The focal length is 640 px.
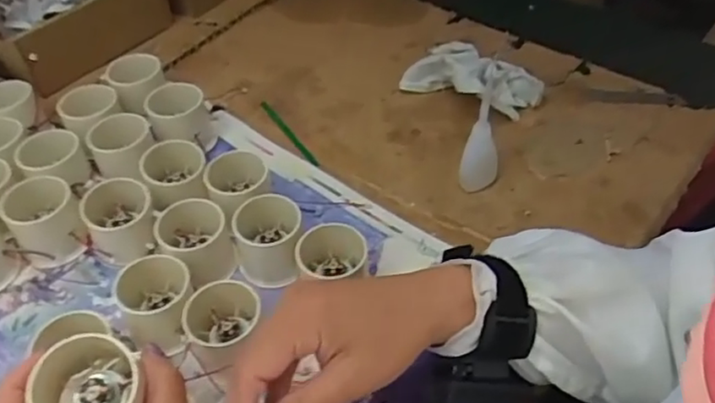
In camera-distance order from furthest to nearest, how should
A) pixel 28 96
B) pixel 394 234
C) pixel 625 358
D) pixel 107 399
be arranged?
pixel 28 96
pixel 394 234
pixel 625 358
pixel 107 399

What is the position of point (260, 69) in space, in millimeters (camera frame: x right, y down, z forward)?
(-106, -145, 695)

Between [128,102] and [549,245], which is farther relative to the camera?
[128,102]

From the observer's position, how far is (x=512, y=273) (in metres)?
0.371

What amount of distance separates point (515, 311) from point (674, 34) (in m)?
0.987

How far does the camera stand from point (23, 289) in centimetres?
48.9

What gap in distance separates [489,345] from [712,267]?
0.152m

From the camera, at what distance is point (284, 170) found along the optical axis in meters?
0.579

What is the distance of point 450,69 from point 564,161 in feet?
0.449

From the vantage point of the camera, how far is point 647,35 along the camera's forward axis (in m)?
1.135

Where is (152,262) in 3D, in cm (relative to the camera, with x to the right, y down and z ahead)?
(-14.7, 4.3, 45.6)

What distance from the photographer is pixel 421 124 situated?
61.8 centimetres

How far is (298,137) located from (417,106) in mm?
123

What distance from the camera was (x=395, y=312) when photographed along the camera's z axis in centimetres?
32.9

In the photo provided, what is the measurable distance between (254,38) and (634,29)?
0.750 meters

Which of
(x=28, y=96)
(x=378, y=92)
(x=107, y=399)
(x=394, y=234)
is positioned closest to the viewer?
(x=107, y=399)

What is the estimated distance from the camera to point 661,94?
0.626 meters

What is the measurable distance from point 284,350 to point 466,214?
0.268 meters

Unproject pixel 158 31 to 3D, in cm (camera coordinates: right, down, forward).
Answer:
(-22.8, -19.4, 72.7)

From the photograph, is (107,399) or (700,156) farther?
(700,156)

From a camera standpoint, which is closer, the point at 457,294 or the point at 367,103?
the point at 457,294

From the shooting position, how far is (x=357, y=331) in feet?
1.043

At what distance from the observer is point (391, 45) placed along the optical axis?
2.369 ft
